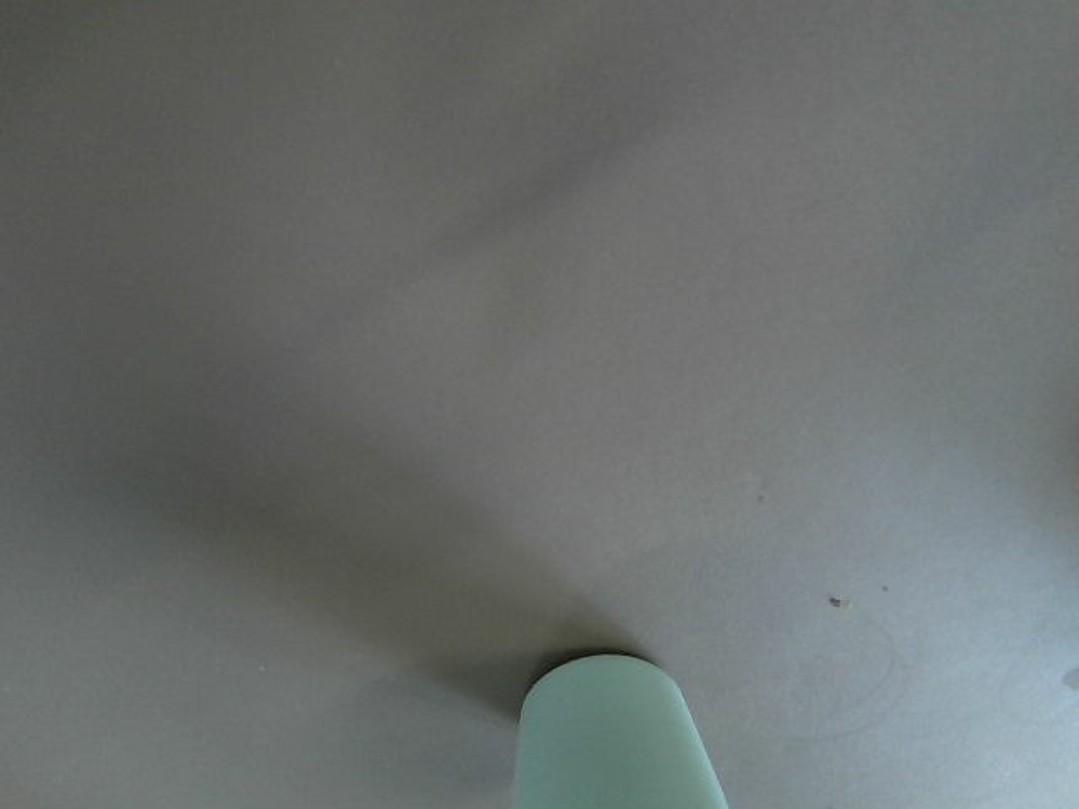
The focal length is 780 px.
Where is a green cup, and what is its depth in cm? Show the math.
Location: (609, 740)
Edge pixels: (520, 731), (697, 731)
Span in the image = 697 - 520 = 177 px
Actual span ≈ 5.7 cm
Distance = focal length * actual span / span in the image = 780 * 5.7 / 177 = 25.1 cm
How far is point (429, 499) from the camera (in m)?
0.23
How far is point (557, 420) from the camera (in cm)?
21.6
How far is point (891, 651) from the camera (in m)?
0.28
